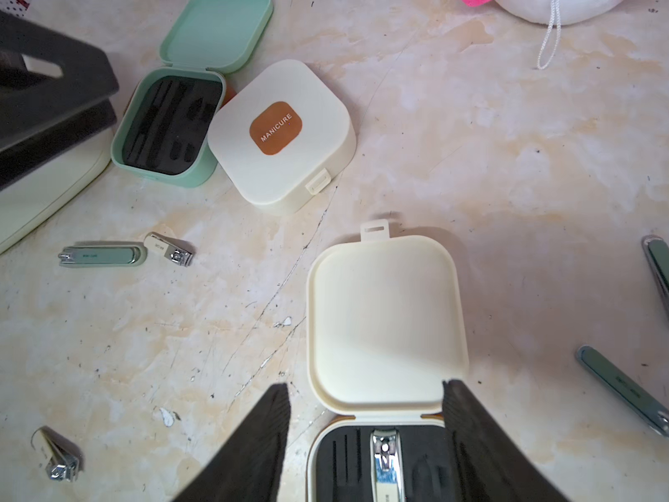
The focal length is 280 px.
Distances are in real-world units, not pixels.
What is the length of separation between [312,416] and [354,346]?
0.180 feet

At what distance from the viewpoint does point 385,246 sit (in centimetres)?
21.4

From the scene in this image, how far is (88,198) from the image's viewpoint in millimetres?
325

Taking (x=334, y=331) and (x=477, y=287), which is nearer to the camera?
(x=477, y=287)

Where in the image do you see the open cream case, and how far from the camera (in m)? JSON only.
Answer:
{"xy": [387, 321], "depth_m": 0.206}

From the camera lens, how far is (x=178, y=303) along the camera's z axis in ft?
0.86

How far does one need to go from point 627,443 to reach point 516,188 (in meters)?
0.16

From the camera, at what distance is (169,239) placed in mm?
282

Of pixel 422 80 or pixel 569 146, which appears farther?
pixel 422 80

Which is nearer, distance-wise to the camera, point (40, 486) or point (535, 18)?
point (535, 18)

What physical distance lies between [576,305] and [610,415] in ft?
0.21

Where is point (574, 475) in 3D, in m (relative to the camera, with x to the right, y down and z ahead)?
(0.144, 0.126, 0.157)

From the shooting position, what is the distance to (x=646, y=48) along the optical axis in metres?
0.20

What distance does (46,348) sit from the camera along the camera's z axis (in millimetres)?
290

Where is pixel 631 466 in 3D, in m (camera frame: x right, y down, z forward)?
(0.175, 0.118, 0.150)

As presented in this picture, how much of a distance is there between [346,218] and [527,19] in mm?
227

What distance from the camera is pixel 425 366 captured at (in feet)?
0.63

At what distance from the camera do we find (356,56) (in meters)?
0.28

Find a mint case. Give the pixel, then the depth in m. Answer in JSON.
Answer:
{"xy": [215, 33], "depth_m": 0.332}
